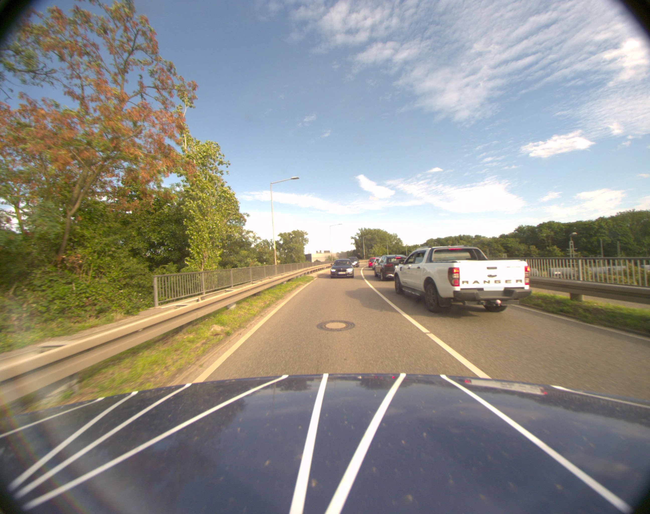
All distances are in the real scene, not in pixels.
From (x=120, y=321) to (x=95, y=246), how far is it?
8.11 feet

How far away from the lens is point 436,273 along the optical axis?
5765 millimetres

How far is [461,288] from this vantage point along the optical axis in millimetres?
4972

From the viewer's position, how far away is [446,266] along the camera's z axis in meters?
6.57

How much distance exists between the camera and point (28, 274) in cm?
561

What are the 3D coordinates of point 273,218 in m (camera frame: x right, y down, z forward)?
(-4.77, -3.67, 20.59)

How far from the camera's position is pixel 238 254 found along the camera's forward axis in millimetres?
21908

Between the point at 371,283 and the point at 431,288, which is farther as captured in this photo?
the point at 371,283

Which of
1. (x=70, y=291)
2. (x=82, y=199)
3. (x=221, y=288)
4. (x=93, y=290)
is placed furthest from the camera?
(x=221, y=288)

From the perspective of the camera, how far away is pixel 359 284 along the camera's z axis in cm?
1341

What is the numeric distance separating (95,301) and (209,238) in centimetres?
493

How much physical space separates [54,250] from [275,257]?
14.7 meters

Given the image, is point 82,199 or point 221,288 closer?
point 82,199

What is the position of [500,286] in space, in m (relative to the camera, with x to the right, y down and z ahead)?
(3.78, 0.58, 4.94)

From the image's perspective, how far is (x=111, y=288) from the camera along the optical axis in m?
7.07

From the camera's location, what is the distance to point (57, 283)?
234 inches

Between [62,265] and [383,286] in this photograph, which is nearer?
[62,265]

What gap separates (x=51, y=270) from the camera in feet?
19.8

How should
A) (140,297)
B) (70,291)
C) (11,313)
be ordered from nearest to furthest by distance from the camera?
1. (11,313)
2. (70,291)
3. (140,297)

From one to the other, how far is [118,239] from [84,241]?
31.7 inches

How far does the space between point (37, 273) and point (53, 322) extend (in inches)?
67.0

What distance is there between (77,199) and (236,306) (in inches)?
196

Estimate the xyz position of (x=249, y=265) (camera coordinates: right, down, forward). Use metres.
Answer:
(-5.92, 0.44, 17.67)
